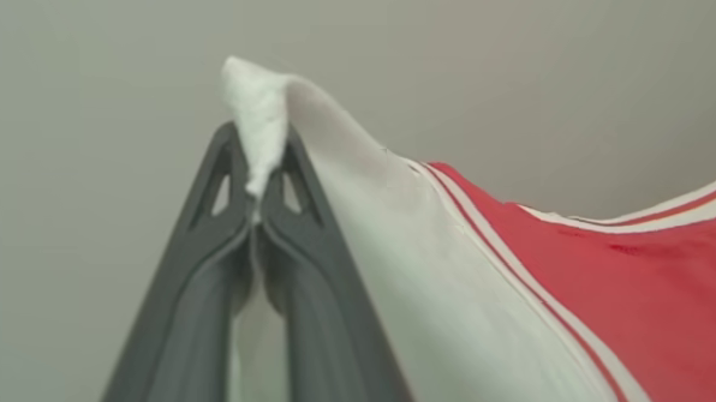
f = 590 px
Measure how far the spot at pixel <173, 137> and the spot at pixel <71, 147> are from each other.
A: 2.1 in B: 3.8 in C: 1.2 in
A
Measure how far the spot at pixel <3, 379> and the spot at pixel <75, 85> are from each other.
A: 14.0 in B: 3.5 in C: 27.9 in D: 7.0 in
D
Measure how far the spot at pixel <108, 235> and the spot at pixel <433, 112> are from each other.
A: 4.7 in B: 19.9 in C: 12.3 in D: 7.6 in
D
